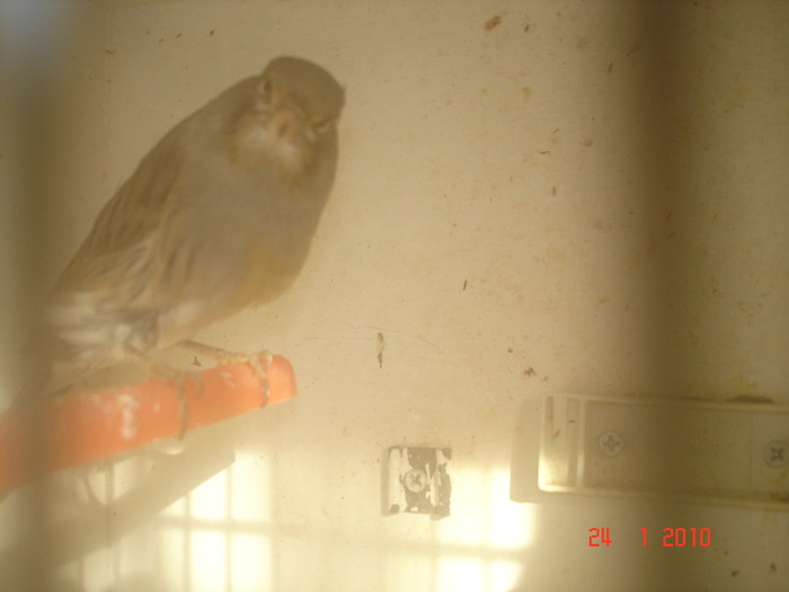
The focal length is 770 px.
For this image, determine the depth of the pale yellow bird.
196 millimeters
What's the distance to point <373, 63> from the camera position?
228 millimeters
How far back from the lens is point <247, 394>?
197 millimeters
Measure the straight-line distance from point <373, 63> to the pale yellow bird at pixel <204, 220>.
73 millimeters
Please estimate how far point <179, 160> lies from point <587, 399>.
128 millimeters
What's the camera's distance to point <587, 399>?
212 millimeters
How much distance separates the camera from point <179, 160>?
202 millimeters
